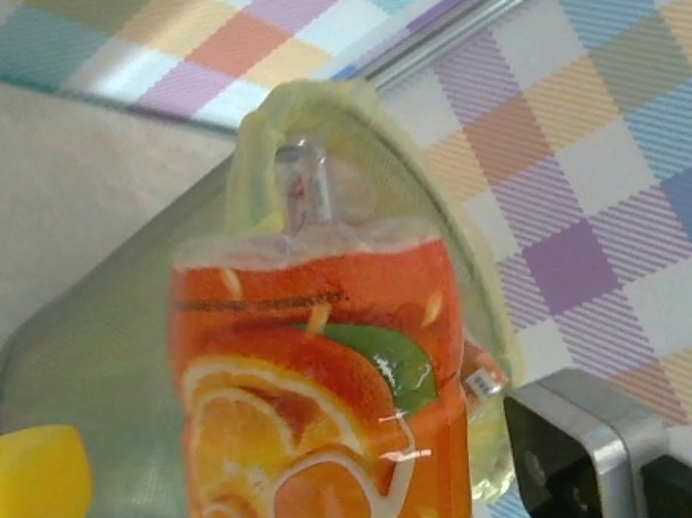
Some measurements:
Input: What's farther from the viewpoint: the bin at [117, 379] or the bottle at [323, 425]?
[a] the bin
[b] the bottle
Output: a
Input: Say how much deeper the surface at [488, 233] sits than the surface at [8, 197].
[a] 5.5 cm
[b] 25.2 cm
[c] 11.8 cm
Output: b
Input: Which has the larger depth value, the surface at [152, 222] or the surface at [540, 111]?
[a] the surface at [152, 222]
[b] the surface at [540, 111]
Output: b
Input: What's the camera's distance to the surface at [661, 32]?
[a] 66.1 cm
[b] 44.1 cm
[c] 29.4 cm
Output: a
Input: Can you tell how far the surface at [76, 95] is from the camera?
[a] 63.2 cm
[b] 40.4 cm
[c] 16.5 cm
[d] 25.8 cm
Output: a
